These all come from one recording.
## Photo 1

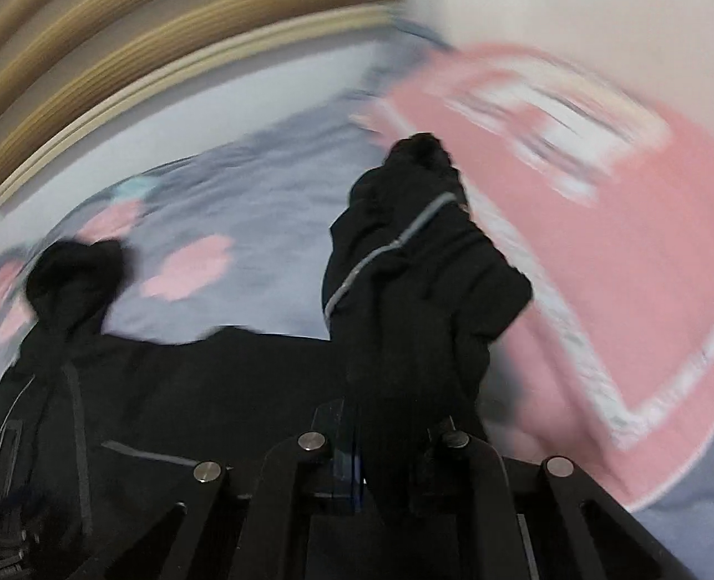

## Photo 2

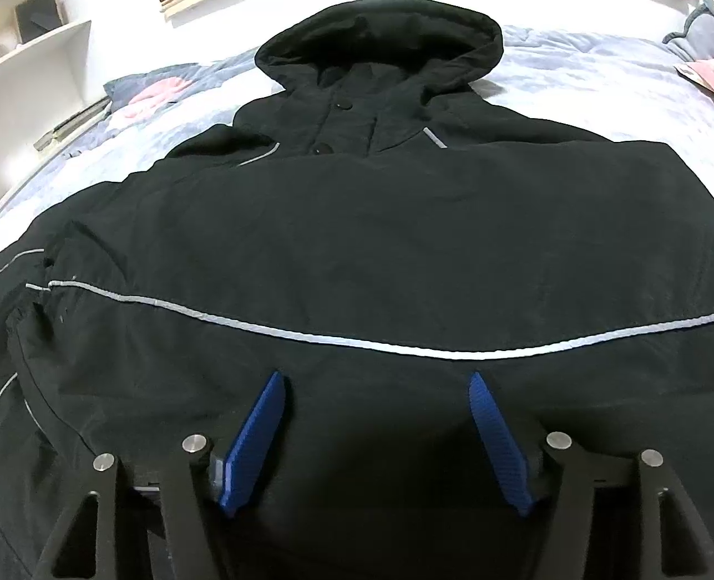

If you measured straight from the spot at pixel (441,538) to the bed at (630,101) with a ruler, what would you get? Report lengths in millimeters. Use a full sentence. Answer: The bed at (630,101) lies at a distance from the spot at pixel (441,538) of about 486 millimeters.
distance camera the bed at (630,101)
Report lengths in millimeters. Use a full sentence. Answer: As far as I can tell, the bed at (630,101) is 276 millimeters from the camera.
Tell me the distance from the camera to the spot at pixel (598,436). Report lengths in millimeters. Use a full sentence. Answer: The spot at pixel (598,436) is at a depth of 77 millimeters.
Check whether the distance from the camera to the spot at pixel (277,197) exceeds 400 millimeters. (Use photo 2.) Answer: no
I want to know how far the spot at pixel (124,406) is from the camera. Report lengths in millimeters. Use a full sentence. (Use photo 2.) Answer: As far as I can tell, the spot at pixel (124,406) is 117 millimeters from the camera.
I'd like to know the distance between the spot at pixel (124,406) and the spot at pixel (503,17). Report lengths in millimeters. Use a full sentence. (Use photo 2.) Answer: The spot at pixel (124,406) and the spot at pixel (503,17) are 892 millimeters apart.
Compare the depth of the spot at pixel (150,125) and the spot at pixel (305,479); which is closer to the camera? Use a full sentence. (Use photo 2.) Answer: The spot at pixel (150,125) and the spot at pixel (305,479) differ in depth, and the closer of them is the spot at pixel (305,479).
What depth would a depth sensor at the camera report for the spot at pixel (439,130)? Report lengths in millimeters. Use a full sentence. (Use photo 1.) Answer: The spot at pixel (439,130) is at a depth of 416 millimeters.
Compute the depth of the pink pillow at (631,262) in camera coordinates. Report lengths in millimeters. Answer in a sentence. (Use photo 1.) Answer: The camera's distance to the pink pillow at (631,262) comes out to 193 millimeters.
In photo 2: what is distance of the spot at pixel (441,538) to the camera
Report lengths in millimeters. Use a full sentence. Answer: The estimated depth of the spot at pixel (441,538) from the camera is 68 millimeters.
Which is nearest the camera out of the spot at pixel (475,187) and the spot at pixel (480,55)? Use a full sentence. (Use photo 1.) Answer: Of the spot at pixel (475,187) and the spot at pixel (480,55), the camera is closer to the spot at pixel (475,187).
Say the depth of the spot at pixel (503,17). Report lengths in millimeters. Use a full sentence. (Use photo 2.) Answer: The range from the camera to the spot at pixel (503,17) is 533 millimeters.
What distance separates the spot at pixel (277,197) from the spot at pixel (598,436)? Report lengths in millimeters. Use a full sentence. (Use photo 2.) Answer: The direct distance between the spot at pixel (277,197) and the spot at pixel (598,436) works out to 185 millimeters.
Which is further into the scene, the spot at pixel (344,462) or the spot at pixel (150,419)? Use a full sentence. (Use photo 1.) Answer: Comparing the spot at pixel (344,462) with the spot at pixel (150,419), the object at greater depth is the spot at pixel (150,419).
